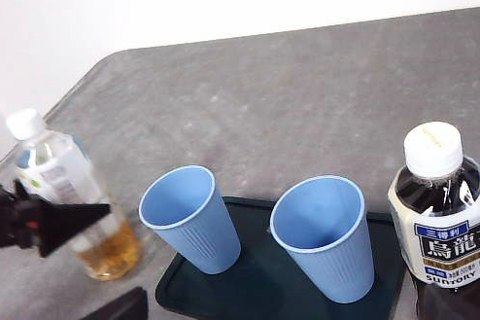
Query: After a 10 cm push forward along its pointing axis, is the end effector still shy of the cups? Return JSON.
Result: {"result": true}
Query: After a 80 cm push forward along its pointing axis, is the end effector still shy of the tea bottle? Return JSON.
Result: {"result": false}
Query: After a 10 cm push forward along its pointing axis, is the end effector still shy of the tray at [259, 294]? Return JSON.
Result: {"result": true}
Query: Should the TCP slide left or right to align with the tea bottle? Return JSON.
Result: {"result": "left"}
